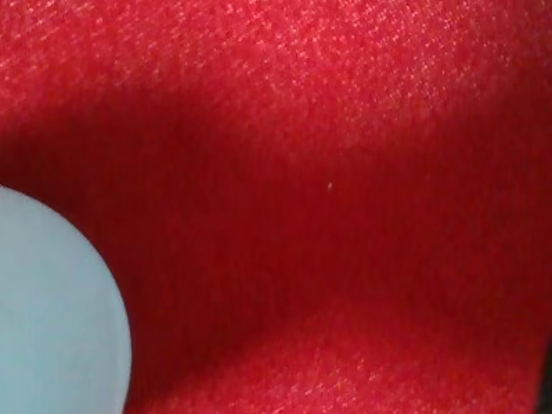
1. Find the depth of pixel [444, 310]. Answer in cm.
18.3 centimetres
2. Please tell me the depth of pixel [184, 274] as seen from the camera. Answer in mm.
178 millimetres
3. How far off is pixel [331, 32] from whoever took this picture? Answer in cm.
16.7 centimetres
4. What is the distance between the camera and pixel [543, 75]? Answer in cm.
17.1 centimetres
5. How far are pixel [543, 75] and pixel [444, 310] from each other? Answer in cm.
5.3 centimetres
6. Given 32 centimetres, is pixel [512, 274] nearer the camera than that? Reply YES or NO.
YES
